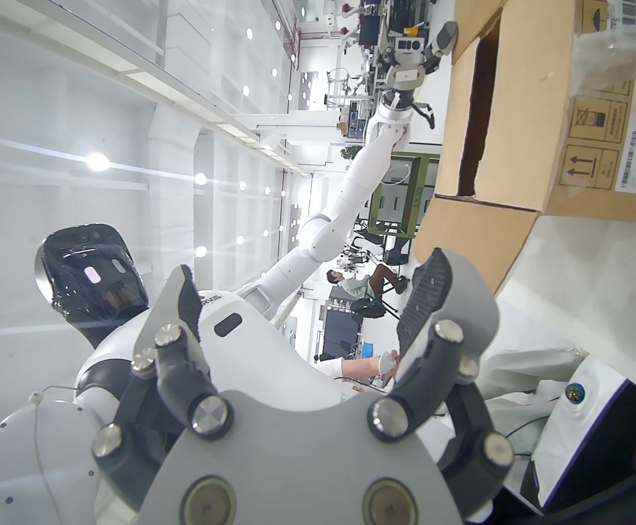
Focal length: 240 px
Distance from point [100, 292] to point [197, 14] (m)? Reply in plain English.
Straight line: 5.70 meters.

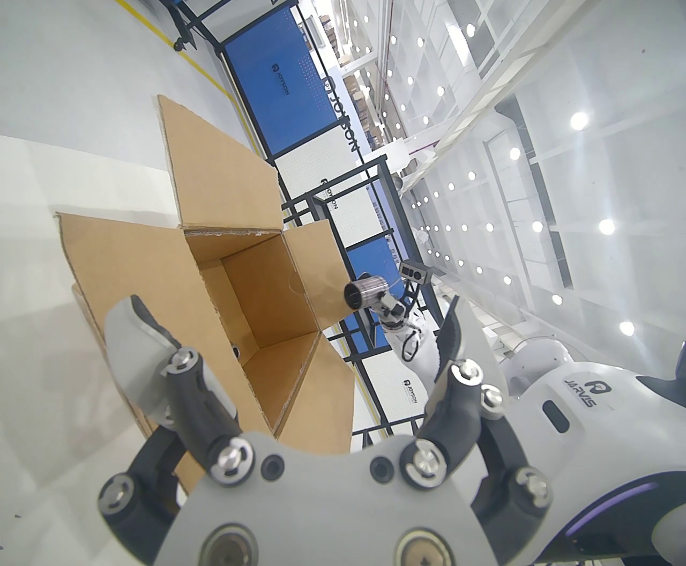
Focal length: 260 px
Distance from point [125, 343] to point [213, 241] (m)? Reply in plain English.
Straight line: 0.30 meters.

